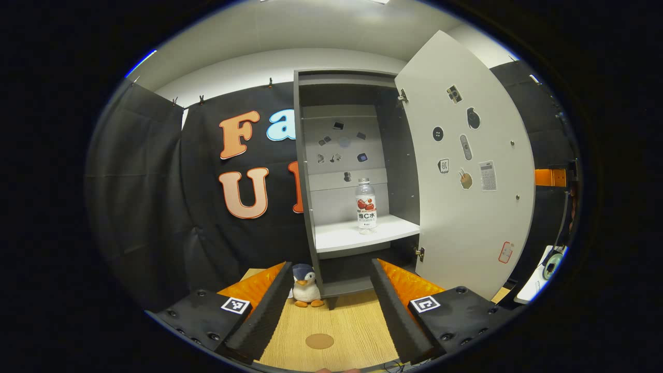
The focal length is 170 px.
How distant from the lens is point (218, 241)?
35.18 inches

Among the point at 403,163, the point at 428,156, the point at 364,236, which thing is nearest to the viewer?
the point at 428,156

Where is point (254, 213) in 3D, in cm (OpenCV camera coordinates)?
(-44.3, 17.1, 89.7)

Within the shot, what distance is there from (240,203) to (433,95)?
1.078 metres

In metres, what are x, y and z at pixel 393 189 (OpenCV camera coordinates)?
(0.286, 0.009, 0.696)

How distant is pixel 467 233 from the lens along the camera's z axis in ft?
0.918

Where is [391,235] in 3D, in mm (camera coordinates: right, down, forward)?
(194, 169, 466)

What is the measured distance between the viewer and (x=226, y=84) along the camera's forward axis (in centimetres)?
92.8

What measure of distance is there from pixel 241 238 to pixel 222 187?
1.248 feet

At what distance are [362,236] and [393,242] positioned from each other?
1.046 feet

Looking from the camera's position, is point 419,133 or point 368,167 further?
point 368,167

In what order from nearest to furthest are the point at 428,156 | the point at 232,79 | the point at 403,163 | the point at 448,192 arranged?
the point at 448,192 < the point at 428,156 < the point at 403,163 < the point at 232,79

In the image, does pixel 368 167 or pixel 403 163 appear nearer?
pixel 403 163

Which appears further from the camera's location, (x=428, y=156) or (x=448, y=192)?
(x=428, y=156)

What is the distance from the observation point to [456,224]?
322 millimetres

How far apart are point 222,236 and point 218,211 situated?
0.643 ft

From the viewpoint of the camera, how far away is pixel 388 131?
26.15 inches

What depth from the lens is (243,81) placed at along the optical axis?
95.1 cm

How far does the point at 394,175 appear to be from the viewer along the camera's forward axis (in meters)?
0.674

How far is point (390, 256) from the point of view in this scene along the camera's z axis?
653 mm

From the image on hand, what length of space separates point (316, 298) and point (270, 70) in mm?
1723

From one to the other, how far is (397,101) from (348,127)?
0.288 meters

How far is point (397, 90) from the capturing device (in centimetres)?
50.9
